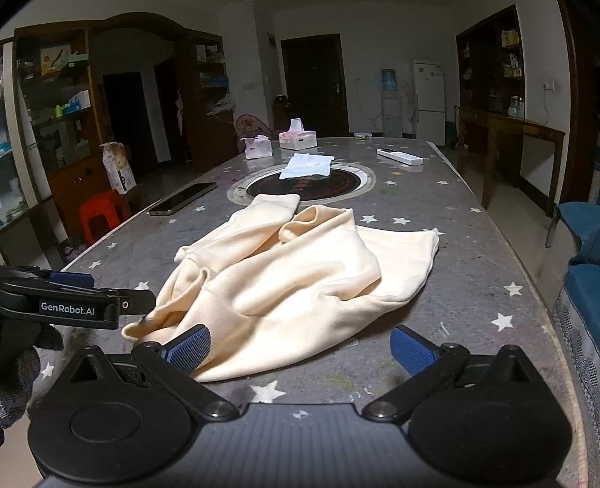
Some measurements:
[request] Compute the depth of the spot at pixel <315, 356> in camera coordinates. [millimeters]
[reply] ~202 millimeters
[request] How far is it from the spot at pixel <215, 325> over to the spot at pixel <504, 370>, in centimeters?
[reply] ~17.5 centimeters
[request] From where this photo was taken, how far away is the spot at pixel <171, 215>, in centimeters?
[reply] ~50.1 centimeters
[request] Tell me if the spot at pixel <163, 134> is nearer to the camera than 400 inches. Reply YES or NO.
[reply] YES
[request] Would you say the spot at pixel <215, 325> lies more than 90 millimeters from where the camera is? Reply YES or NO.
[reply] YES
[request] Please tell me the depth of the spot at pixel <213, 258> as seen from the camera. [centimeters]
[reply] ~25.4 centimeters
